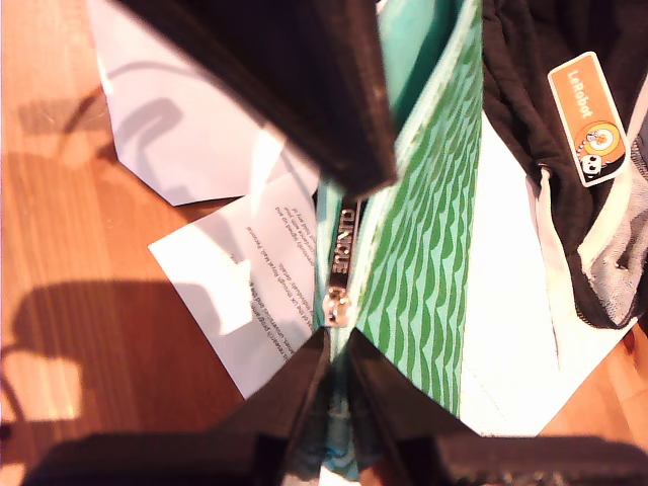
Between the surface at <63, 388> and the orange sticker at <588, 116>, the distance is 14.9 in.
From the viewpoint of this photo, the orange sticker at <588, 116> is 13.6 in away.
The surface at <63, 388> sits 8.1 in from the camera.
The surface at <188, 125> sits 10.3 in from the camera.
The direct distance between the surface at <611, 278> and the surface at <300, 245> works out to 8.1 in.
